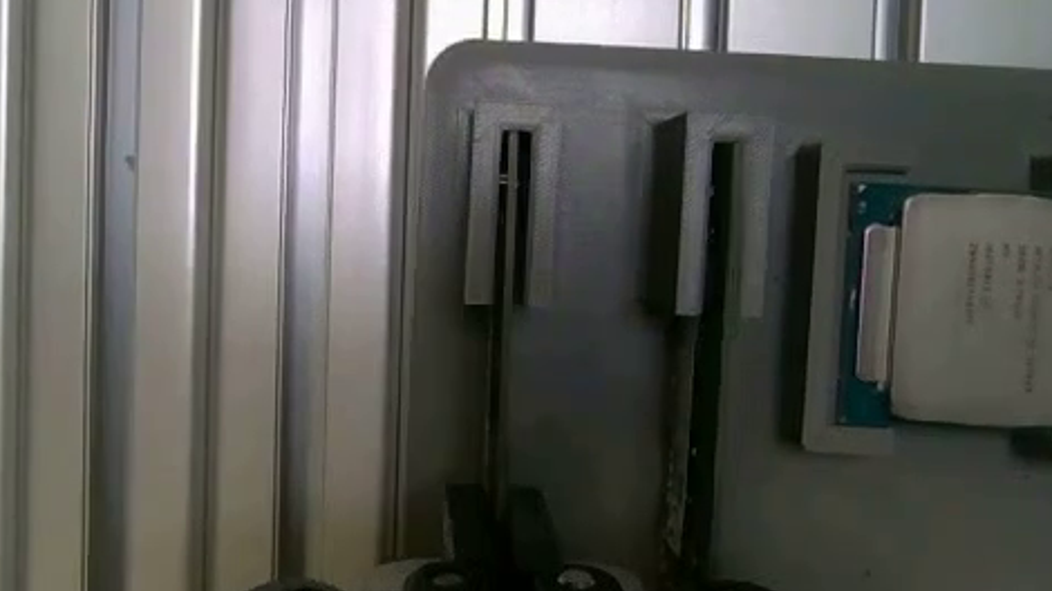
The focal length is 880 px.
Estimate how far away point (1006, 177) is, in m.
0.17
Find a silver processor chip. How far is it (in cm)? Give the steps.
Position in the image: (999, 307)
Endpoints: (991, 427), (1006, 194)
Size in pixels = sqrt((1006 - 991)^2 + (427 - 194)^2) = 233 px
Physical size ≈ 4.2 cm
Distance from the camera = focal length * physical size / size in pixels = 880 * 4.2 / 233 = 15.9 cm
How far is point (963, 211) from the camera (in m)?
0.16
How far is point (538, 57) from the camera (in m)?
0.17
